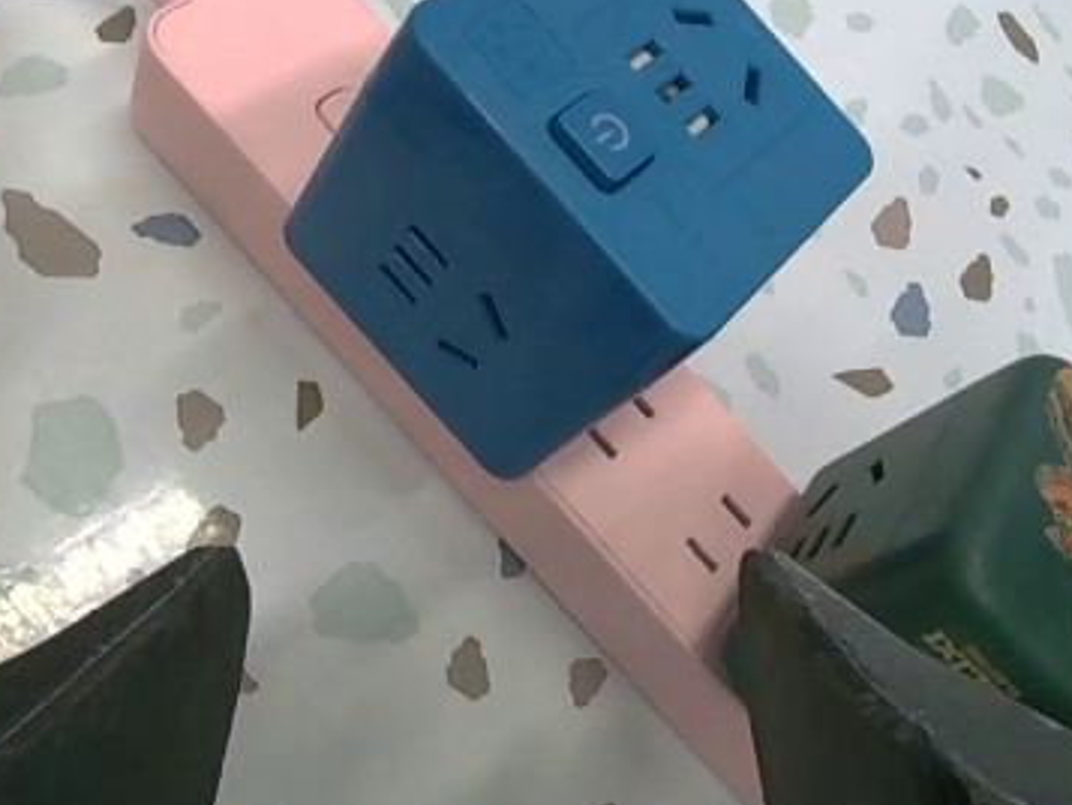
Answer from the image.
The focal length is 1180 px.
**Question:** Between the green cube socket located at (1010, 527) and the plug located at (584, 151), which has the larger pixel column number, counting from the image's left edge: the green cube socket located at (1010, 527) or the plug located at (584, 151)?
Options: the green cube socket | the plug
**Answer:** the green cube socket

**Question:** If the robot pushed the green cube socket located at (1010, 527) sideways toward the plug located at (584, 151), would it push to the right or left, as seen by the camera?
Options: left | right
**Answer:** left

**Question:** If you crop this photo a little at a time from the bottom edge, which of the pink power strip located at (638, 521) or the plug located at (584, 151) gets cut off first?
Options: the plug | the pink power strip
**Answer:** the pink power strip

